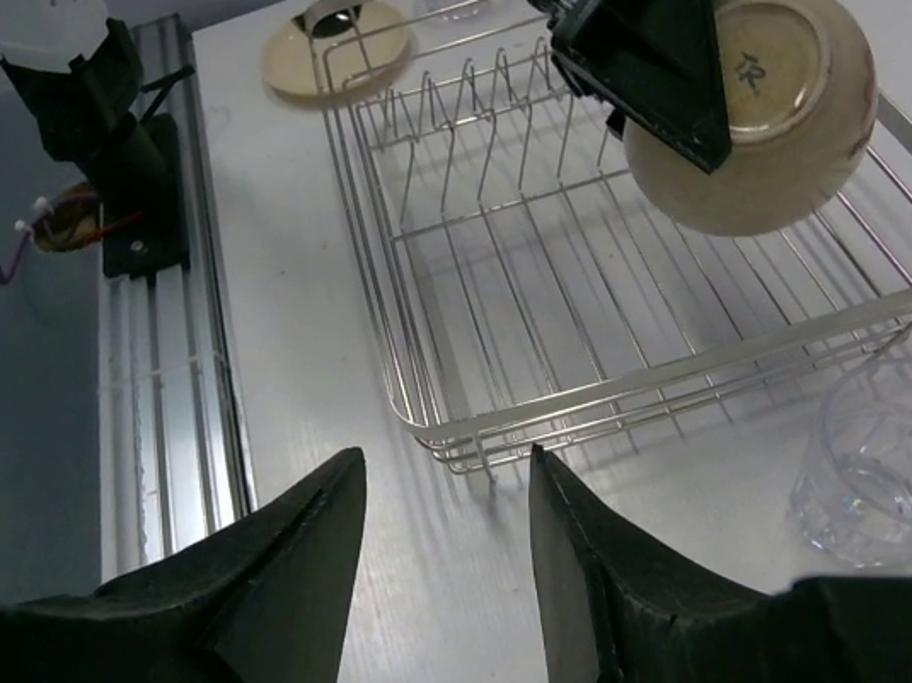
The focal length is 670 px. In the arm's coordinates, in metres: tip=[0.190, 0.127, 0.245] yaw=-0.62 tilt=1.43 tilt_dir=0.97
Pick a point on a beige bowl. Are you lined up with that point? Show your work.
Beige bowl: pixel (802, 92)
Where the gripper would land if lowered straight down: (534, 658)
Error right in the image ~ 0.133 m
Error up in the image ~ 0.184 m
Image right, in the arm's axes = (cos(yaw), sin(yaw)) = (cos(-0.62), sin(-0.62)) = (0.814, -0.581)
Image up, in the arm's axes = (-sin(yaw), cos(yaw)) = (0.581, 0.814)
Move = error right * image right + error up * image up = 0.133 * (0.814, -0.581) + 0.184 * (0.581, 0.814) = (0.215, 0.073) m
New position = tip + move = (0.190, 0.127) + (0.215, 0.073) = (0.405, 0.200) m
Distance to move = sqrt(0.215**2 + 0.073**2) = 0.227 m
Lined up (within 0.02 m)? 0.227 >= 0.02, so no
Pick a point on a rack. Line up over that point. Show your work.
Rack: pixel (548, 310)
Where the gripper would land if lowered straight down: (534, 658)
Error right in the image ~ 0.019 m
Error up in the image ~ 0.224 m
Image right, in the arm's axes = (cos(yaw), sin(yaw)) = (cos(-0.62), sin(-0.62)) = (0.814, -0.581)
Image up, in the arm's axes = (-sin(yaw), cos(yaw)) = (0.581, 0.814)
Move = error right * image right + error up * image up = 0.019 * (0.814, -0.581) + 0.224 * (0.581, 0.814) = (0.146, 0.171) m
New position = tip + move = (0.190, 0.127) + (0.146, 0.171) = (0.336, 0.298) m
Distance to move = sqrt(0.146**2 + 0.171**2) = 0.225 m
Lined up already (within 0.02 m)? 0.225 >= 0.02, so no
